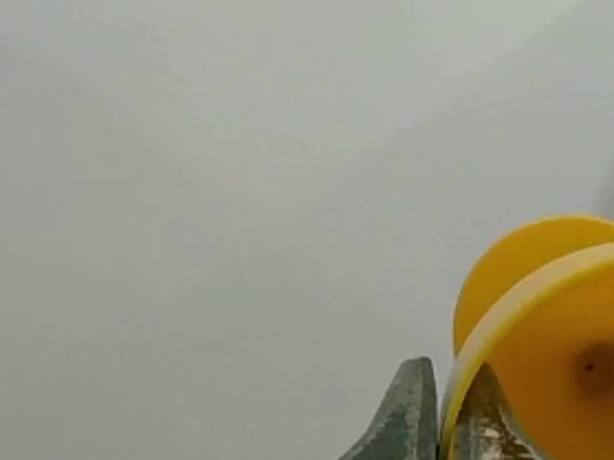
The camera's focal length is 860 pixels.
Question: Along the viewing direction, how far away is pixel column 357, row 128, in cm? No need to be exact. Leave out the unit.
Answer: 69

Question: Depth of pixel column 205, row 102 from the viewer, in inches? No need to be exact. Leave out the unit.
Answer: 25

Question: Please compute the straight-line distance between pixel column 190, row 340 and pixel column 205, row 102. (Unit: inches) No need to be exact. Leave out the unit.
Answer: 7

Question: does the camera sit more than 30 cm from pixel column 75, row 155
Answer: yep

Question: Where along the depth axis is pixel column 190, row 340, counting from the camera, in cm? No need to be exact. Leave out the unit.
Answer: 63

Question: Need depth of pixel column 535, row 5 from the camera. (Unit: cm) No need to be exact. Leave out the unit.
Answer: 77

